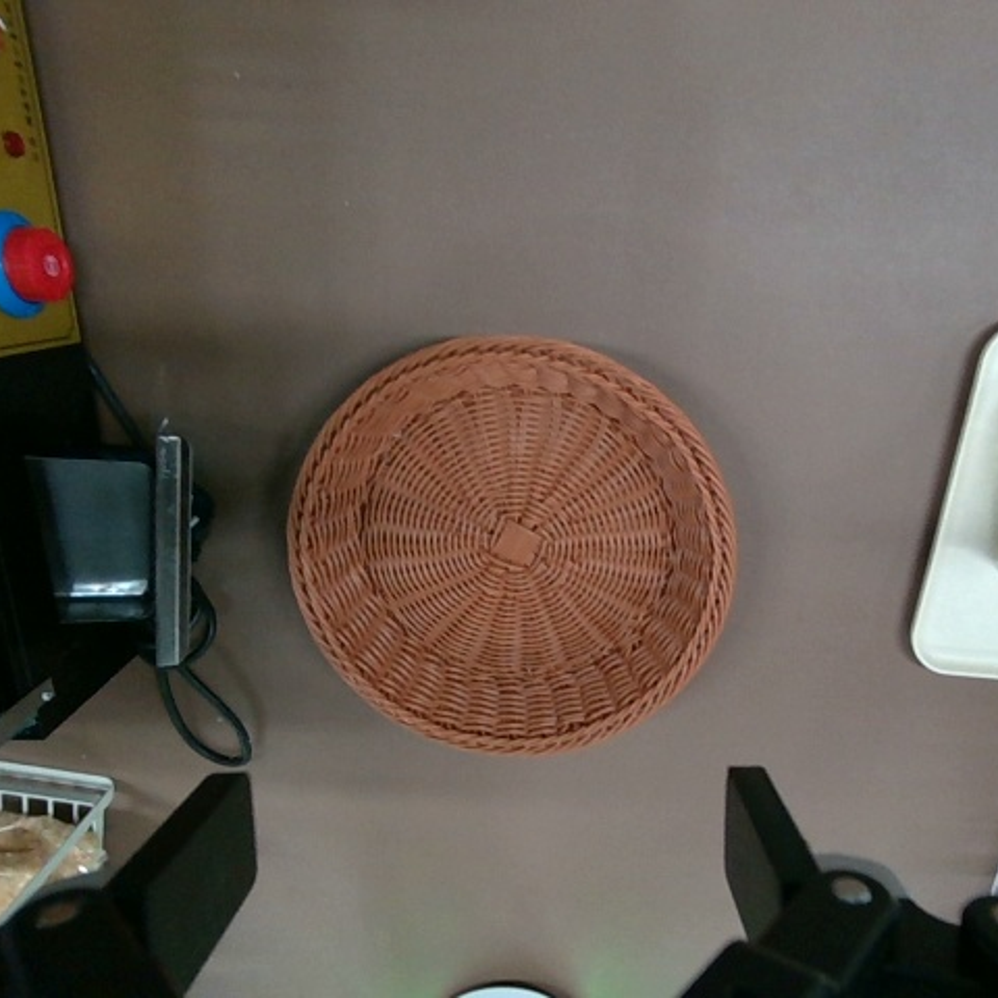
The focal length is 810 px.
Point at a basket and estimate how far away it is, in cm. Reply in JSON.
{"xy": [510, 531], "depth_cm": 56.4}
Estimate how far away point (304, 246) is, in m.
0.517
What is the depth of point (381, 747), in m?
0.638
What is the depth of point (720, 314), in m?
0.533
